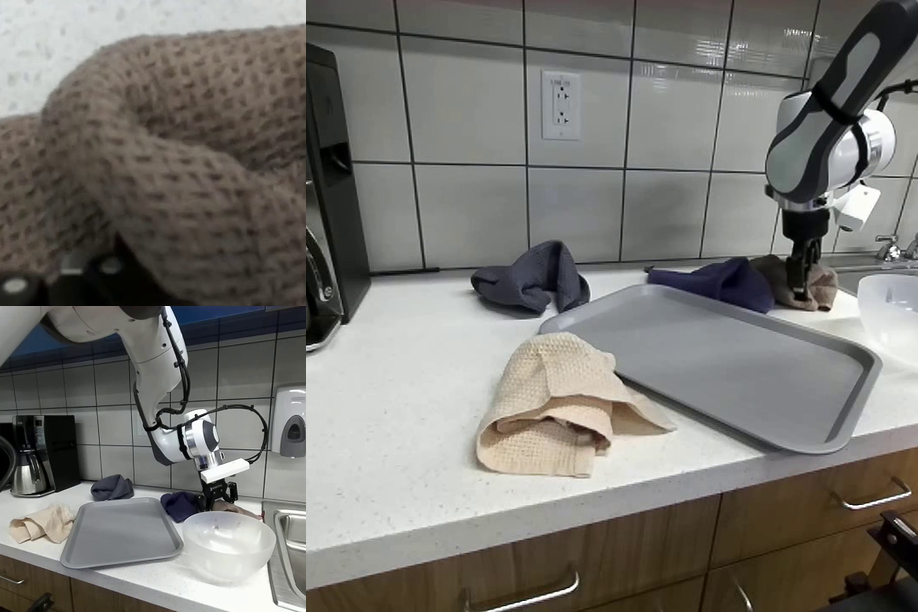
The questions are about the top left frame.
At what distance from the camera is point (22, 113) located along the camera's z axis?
0.628 feet

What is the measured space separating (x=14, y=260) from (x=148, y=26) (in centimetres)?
7.6

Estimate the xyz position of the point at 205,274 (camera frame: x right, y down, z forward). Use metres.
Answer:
(0.010, 0.023, 0.116)

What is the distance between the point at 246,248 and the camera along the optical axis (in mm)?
118

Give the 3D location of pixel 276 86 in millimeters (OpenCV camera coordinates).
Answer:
(29, -16, 145)

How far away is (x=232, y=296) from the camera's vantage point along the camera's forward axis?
0.117 metres

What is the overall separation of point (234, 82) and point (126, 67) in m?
0.025

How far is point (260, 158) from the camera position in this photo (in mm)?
149

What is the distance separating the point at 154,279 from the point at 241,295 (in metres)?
0.017

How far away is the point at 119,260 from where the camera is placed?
0.124m

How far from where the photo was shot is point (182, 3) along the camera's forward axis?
174 millimetres

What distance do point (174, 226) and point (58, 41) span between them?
0.089m

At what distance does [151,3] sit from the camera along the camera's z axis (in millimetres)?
176

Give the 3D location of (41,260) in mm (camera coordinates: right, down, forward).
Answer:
(-28, 27, 151)

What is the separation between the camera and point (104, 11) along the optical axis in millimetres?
180

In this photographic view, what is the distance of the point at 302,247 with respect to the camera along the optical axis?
0.121 m

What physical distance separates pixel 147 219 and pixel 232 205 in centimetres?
1.7

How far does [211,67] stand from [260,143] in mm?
22
